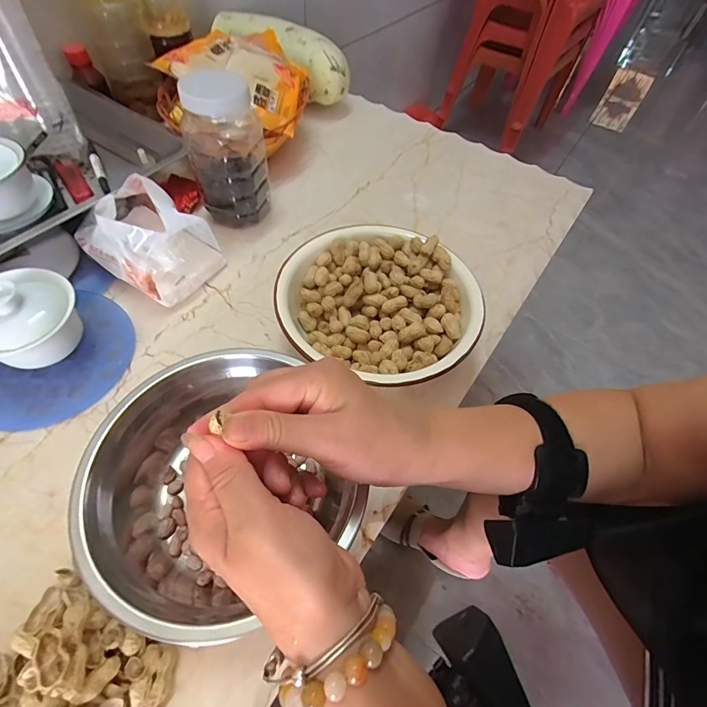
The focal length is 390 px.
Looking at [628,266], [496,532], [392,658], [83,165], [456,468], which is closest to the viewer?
[392,658]

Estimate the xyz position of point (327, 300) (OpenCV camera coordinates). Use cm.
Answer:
(-2.6, -5.3, 38.4)

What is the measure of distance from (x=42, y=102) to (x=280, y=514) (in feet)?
1.74

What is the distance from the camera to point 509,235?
1.723 ft

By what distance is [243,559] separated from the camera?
6.59 inches

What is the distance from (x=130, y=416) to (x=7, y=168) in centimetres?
29.9

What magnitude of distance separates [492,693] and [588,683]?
2.064ft

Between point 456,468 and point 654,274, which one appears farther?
point 654,274

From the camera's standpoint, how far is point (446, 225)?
1.741ft

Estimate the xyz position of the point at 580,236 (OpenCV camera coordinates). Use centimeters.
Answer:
(76.5, -39.4, 129.9)

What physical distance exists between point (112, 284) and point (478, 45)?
1580 mm

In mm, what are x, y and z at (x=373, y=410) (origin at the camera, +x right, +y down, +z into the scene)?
(11, 31, 211)

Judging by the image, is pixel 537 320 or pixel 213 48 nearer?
pixel 213 48

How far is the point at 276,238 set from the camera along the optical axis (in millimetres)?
493

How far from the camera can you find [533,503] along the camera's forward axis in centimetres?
26.7

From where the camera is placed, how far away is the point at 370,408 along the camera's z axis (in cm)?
21.1

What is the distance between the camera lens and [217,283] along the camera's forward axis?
44.3 centimetres

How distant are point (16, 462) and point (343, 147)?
23.01 inches

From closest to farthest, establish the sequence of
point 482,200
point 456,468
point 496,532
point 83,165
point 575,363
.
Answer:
point 456,468, point 496,532, point 83,165, point 482,200, point 575,363

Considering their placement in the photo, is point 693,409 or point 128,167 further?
point 128,167

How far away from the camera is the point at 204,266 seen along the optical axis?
0.43m

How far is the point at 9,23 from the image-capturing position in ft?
1.27

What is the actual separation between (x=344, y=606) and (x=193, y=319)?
12.98 inches
